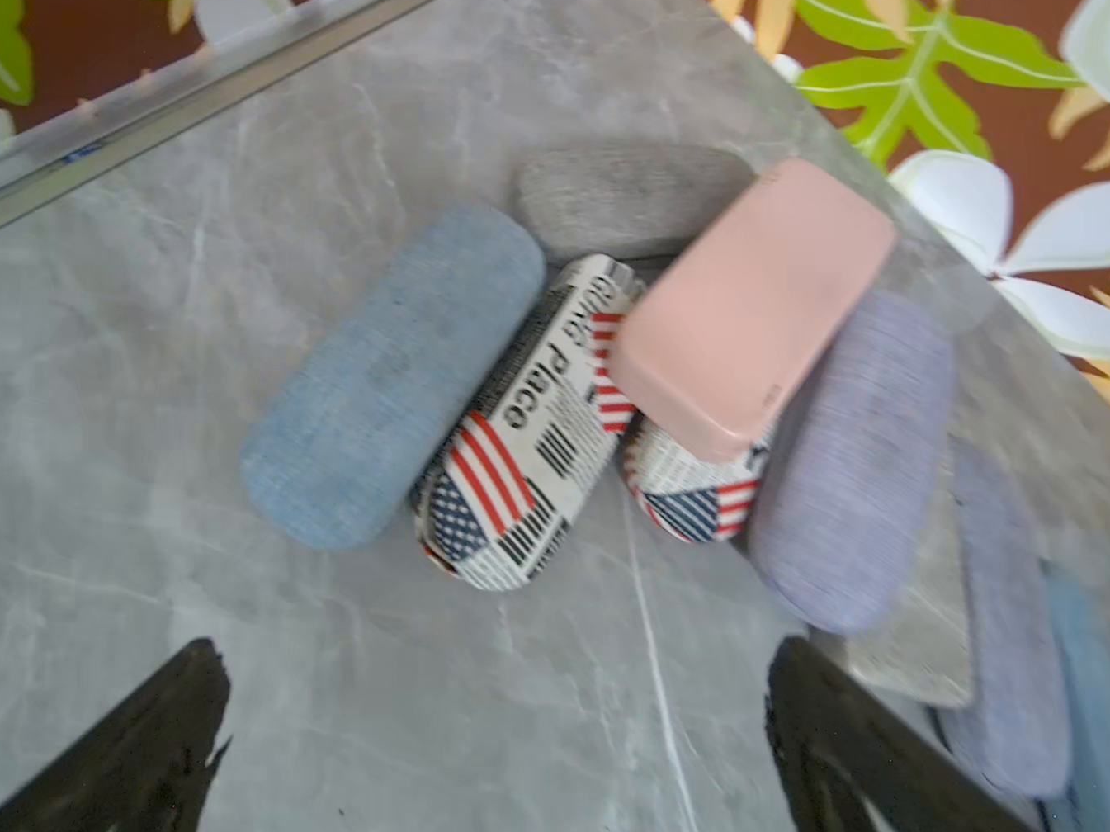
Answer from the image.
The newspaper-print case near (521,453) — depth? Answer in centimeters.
22.2 cm, roughly.
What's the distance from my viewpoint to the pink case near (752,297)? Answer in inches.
9.6 in from the camera.
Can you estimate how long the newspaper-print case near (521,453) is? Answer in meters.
Roughly 0.159 m at its longest.
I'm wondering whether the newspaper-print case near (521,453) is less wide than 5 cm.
no
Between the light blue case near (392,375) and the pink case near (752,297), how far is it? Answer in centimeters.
15.8 cm or so.
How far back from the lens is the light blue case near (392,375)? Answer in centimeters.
It's about 21.3 cm away.
